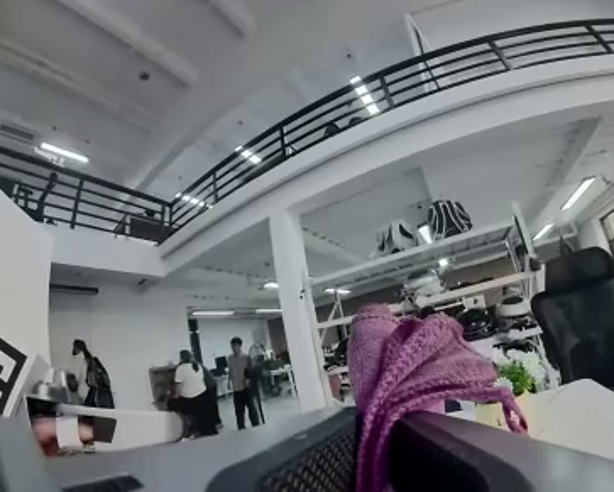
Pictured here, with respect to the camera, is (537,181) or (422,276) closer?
(422,276)

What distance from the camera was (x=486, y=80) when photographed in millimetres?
1649

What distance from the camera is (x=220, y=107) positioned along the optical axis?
4180mm

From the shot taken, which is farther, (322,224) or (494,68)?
(322,224)

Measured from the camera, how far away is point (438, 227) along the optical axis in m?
1.849

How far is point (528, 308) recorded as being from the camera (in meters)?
1.375

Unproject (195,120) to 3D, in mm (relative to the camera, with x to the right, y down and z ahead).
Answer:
(-2037, -2211, 4459)

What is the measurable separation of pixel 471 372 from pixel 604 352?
1.235m

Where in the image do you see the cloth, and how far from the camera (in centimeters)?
[398, 377], 8.5 centimeters

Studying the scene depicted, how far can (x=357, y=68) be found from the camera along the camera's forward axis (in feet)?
11.963

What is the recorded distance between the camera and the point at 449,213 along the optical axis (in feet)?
6.051

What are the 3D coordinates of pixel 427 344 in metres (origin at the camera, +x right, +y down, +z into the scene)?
(0.047, 0.039, 0.089)

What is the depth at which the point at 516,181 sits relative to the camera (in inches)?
104.49

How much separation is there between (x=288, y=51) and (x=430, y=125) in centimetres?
270.1

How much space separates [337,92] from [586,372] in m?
3.358

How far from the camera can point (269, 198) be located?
111.59 inches

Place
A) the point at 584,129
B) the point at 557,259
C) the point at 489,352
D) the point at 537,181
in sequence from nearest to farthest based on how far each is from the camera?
the point at 489,352
the point at 557,259
the point at 584,129
the point at 537,181

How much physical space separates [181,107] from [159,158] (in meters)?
1.113
